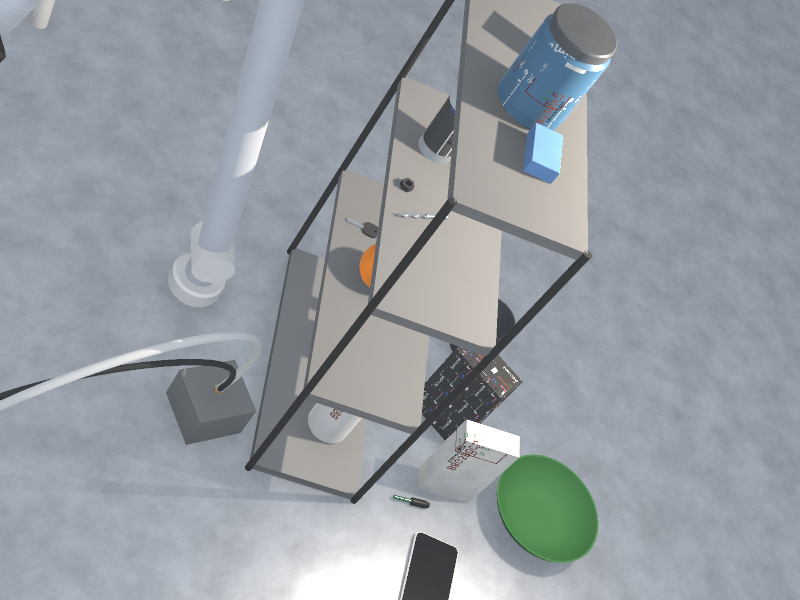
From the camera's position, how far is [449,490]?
74.16 inches

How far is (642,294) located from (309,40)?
801 millimetres

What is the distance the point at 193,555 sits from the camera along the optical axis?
1666mm

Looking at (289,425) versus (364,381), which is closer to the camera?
(364,381)

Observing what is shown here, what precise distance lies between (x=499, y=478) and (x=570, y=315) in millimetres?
446

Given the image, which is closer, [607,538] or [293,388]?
[293,388]

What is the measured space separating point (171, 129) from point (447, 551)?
83.6 cm

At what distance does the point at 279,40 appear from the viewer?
1.468 m

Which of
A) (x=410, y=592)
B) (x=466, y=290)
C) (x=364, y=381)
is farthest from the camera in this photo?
(x=410, y=592)

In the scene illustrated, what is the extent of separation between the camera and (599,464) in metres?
2.075

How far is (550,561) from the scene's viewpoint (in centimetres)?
187.2

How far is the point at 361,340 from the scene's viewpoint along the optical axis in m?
1.701

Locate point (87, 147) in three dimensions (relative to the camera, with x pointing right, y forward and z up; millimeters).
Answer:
(-500, 1971, 244)

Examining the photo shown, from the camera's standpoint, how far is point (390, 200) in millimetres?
1570

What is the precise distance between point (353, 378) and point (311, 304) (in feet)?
1.115

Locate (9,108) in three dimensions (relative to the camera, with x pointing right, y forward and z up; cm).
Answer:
(-61.7, 194.6, 30.3)

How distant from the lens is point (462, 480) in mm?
1857
